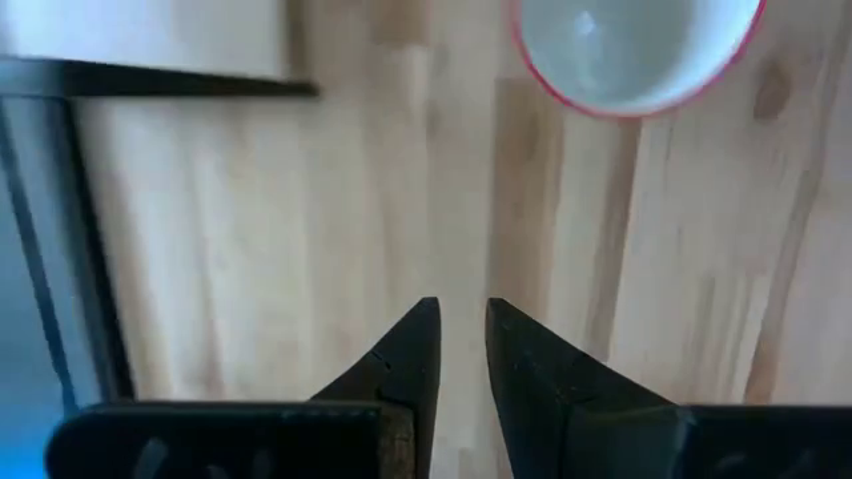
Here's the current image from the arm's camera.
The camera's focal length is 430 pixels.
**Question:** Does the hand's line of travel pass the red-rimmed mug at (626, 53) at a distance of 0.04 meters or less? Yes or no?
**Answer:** no

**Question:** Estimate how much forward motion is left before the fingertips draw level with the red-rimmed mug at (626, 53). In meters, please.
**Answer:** 0.079 meters

